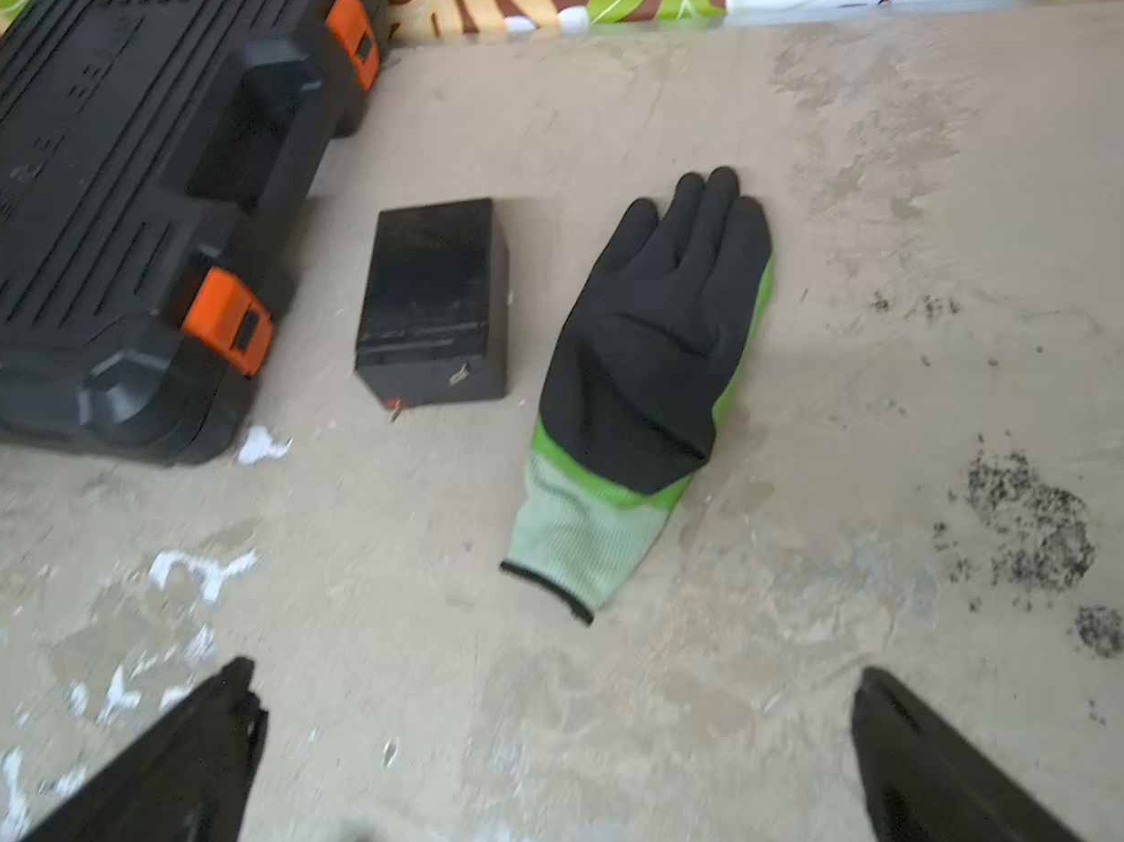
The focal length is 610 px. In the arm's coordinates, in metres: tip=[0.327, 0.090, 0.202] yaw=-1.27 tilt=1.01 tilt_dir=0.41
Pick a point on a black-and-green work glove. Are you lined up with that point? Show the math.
Black-and-green work glove: pixel (670, 304)
Spot straight below the gripper: (618, 736)
Offset right in the picture ~ 0.038 m
Offset up in the picture ~ 0.186 m
Picture right, in the arm's axes = (cos(yaw), sin(yaw)) = (cos(-1.27), sin(-1.27)) = (0.296, -0.955)
Picture up, in the arm's axes = (-sin(yaw), cos(yaw)) = (0.955, 0.296)
Move = offset right * picture right + offset up * picture up = 0.038 * (0.296, -0.955) + 0.186 * (0.955, 0.296) = (0.189, 0.019) m
Target = tip + move = (0.327, 0.090) + (0.189, 0.019) = (0.516, 0.109) m
Length of the move = sqrt(0.189**2 + 0.019**2) = 0.190 m
Lined up (within 0.02 m)? 0.190 >= 0.02, so no
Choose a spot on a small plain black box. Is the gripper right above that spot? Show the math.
Small plain black box: pixel (429, 350)
Spot straight below the gripper: (618, 736)
Offset right in the picture ~ -0.083 m
Offset up in the picture ~ 0.154 m
Picture right, in the arm's axes = (cos(yaw), sin(yaw)) = (cos(-1.27), sin(-1.27)) = (0.296, -0.955)
Picture up, in the arm's axes = (-sin(yaw), cos(yaw)) = (0.955, 0.296)
Move = offset right * picture right + offset up * picture up = -0.083 * (0.296, -0.955) + 0.154 * (0.955, 0.296) = (0.123, 0.125) m
Target = tip + move = (0.327, 0.090) + (0.123, 0.125) = (0.450, 0.215) m
Length of the move = sqrt(0.123**2 + 0.125**2) = 0.175 m
Lined up (within 0.02 m)? 0.175 >= 0.02, so no
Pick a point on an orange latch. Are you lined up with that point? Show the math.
Orange latch: pixel (229, 320)
Spot straight below the gripper: (618, 736)
Offset right in the picture ~ -0.197 m
Offset up in the picture ~ 0.178 m
Picture right, in the arm's axes = (cos(yaw), sin(yaw)) = (cos(-1.27), sin(-1.27)) = (0.296, -0.955)
Picture up, in the arm's axes = (-sin(yaw), cos(yaw)) = (0.955, 0.296)
Move = offset right * picture right + offset up * picture up = -0.197 * (0.296, -0.955) + 0.178 * (0.955, 0.296) = (0.112, 0.241) m
Target = tip + move = (0.327, 0.090) + (0.112, 0.241) = (0.439, 0.331) m
Length of the move = sqrt(0.112**2 + 0.241**2) = 0.266 m
Lined up (within 0.02 m)? 0.266 >= 0.02, so no
